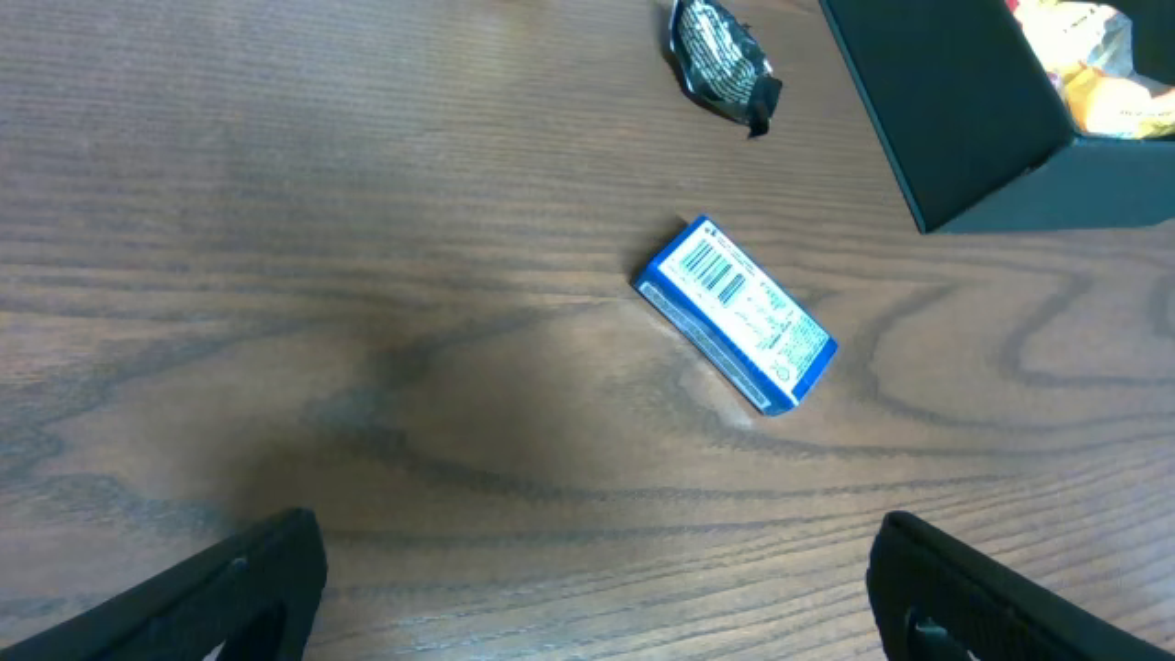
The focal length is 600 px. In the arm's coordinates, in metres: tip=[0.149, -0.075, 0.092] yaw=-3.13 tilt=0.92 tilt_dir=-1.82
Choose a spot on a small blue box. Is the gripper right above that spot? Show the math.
Small blue box: at (760, 338)
Spot straight below the gripper: (482, 567)
Offset right in the picture: about 0.094 m
Offset up in the picture: about 0.081 m
Picture right, in the arm's axes = (cos(yaw), sin(yaw)) = (cos(-3.13), sin(-3.13)) = (-1.000, -0.012)
Picture up, in the arm's axes = (-sin(yaw), cos(yaw)) = (0.012, -1.000)
Move = offset right * picture right + offset up * picture up = 0.094 * (-1.000, -0.012) + 0.081 * (0.012, -1.000) = (-0.093, -0.082) m
Goal = tip + move = (0.149, -0.075) + (-0.093, -0.082) = (0.056, -0.157) m
Distance to move = sqrt((-0.093)^2 + (-0.082)^2) = 0.124 m
Lined up (within 0.02 m)? 0.124 >= 0.02, so no
